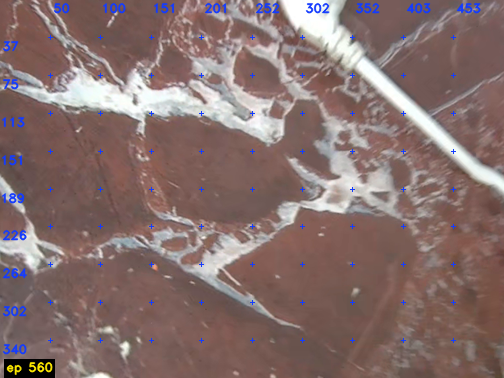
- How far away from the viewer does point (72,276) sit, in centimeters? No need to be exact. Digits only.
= 20
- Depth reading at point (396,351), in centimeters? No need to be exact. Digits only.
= 22
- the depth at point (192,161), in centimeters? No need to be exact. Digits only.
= 22
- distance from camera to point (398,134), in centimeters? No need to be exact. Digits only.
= 24
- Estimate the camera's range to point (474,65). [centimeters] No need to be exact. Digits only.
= 26
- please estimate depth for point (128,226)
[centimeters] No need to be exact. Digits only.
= 21
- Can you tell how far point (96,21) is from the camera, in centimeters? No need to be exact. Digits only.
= 22
